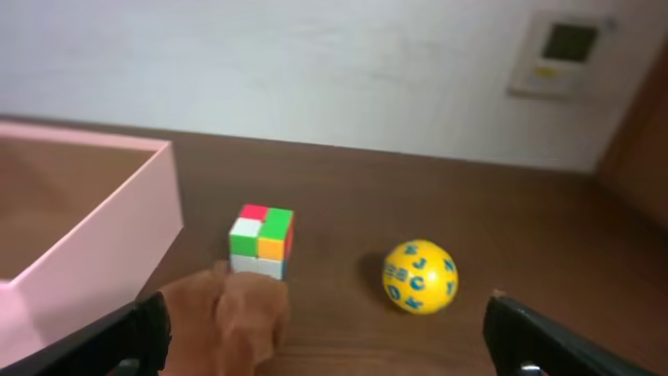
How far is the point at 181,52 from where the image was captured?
1.787 feet

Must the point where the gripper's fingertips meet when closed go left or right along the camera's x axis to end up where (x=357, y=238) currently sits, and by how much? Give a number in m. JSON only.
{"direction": "right", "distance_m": 0.031}

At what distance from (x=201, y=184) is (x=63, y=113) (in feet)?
1.143

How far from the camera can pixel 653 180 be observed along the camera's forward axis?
54.9 centimetres

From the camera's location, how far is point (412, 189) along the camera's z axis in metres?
0.517

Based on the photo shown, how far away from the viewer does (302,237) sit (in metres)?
0.388

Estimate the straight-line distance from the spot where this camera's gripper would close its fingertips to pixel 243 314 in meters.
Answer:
0.140

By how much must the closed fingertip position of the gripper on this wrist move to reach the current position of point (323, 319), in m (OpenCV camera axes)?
(-0.007, 0.081, 0.200)

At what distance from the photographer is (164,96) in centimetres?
58.0

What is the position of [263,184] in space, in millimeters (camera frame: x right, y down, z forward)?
(-95, -3, 477)

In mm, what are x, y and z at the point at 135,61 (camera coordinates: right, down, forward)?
(-321, -206, 550)

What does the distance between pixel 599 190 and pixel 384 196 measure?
417mm

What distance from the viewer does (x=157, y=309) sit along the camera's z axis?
8.8 cm

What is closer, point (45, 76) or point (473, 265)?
point (473, 265)

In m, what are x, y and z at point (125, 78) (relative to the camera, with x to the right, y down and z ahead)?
(-0.344, -0.181, 0.564)

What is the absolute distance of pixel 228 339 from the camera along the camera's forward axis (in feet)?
0.648

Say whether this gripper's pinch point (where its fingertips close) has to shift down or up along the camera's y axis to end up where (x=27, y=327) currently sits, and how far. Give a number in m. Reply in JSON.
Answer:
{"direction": "down", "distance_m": 0.042}

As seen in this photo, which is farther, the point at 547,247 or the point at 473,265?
the point at 547,247

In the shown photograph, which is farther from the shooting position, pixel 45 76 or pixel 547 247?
pixel 45 76

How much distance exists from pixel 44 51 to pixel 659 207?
1.017 meters

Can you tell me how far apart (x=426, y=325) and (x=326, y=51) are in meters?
0.432

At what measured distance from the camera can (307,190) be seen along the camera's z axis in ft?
1.565

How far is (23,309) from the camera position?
17.8 cm

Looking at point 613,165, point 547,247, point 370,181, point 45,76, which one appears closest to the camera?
point 547,247

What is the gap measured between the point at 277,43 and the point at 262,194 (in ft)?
0.836

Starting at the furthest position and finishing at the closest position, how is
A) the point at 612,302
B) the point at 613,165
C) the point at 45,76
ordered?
the point at 613,165 → the point at 45,76 → the point at 612,302

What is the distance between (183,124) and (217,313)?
484 mm
